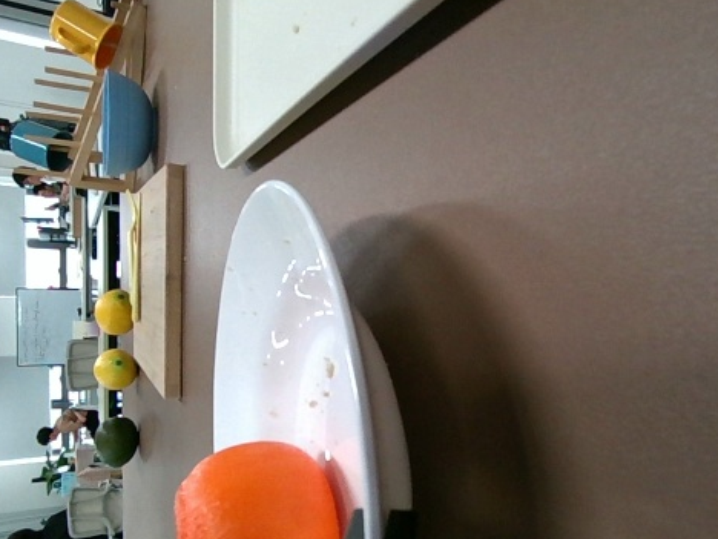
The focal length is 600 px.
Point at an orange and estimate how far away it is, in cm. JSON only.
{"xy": [253, 521], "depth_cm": 18.2}
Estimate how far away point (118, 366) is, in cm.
100.9
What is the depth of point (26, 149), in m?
1.006
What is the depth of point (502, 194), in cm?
16.4
